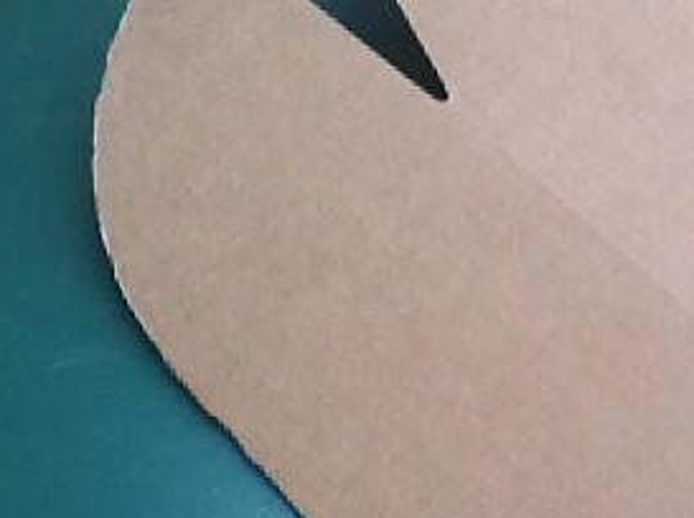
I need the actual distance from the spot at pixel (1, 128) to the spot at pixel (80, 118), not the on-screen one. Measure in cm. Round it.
2
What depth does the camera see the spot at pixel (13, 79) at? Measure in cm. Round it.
38
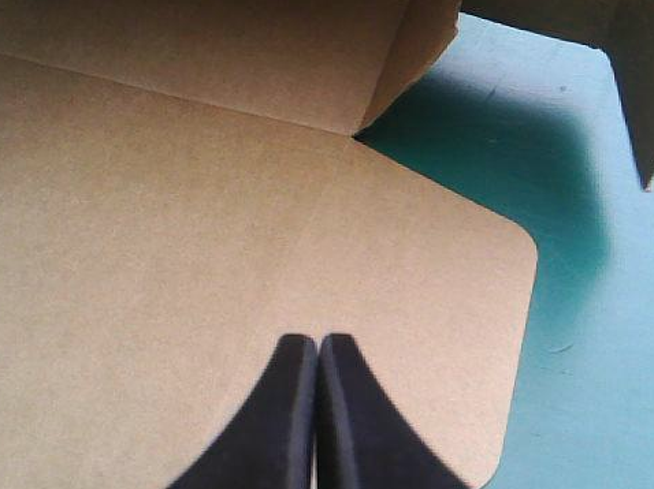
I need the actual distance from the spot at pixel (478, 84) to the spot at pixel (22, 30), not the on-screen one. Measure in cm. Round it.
25
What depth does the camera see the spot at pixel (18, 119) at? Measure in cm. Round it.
34
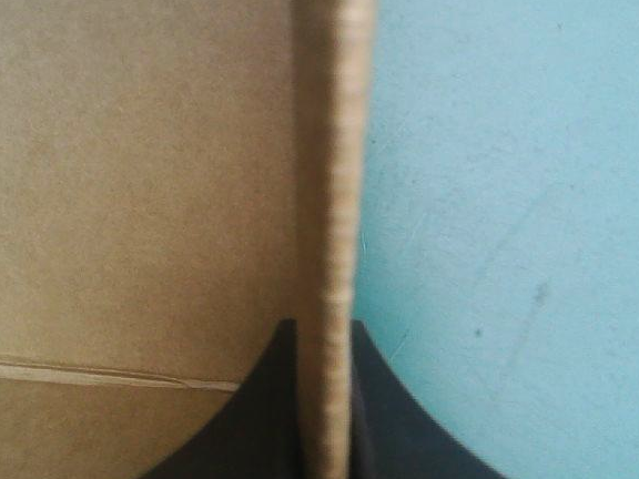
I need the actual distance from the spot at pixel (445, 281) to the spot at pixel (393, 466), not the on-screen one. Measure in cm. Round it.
23
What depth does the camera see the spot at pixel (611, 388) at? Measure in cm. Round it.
28
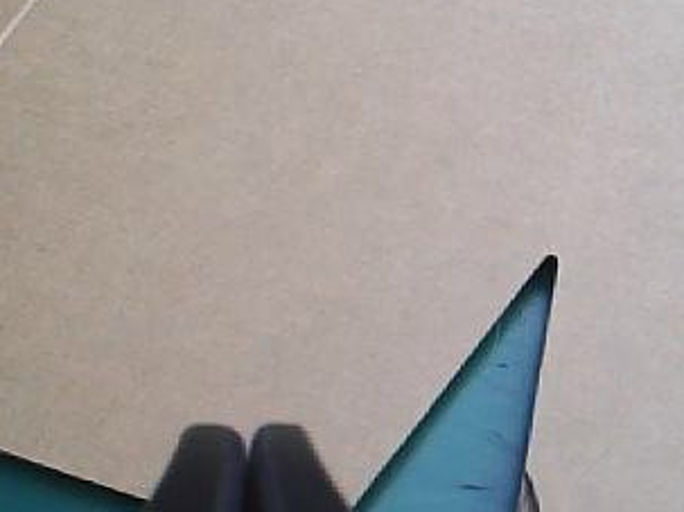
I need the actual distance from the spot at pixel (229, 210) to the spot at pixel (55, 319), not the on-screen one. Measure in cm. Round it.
5
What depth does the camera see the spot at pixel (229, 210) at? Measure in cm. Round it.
29
